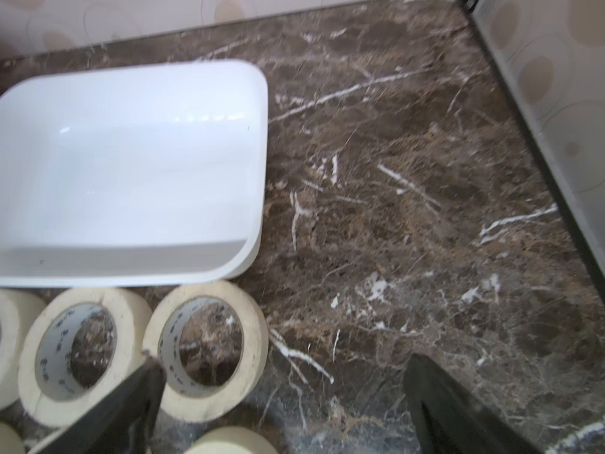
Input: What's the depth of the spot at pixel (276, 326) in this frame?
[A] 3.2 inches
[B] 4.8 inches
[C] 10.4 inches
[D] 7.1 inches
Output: [C] 10.4 inches
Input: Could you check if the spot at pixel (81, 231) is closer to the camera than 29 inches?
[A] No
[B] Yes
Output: [B] Yes
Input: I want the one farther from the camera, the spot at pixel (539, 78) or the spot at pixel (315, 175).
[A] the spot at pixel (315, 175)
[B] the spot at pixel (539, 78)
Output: [B] the spot at pixel (539, 78)
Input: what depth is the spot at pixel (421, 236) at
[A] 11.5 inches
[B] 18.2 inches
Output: [A] 11.5 inches
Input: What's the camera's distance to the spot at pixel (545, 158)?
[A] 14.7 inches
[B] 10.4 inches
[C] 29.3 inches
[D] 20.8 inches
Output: [A] 14.7 inches
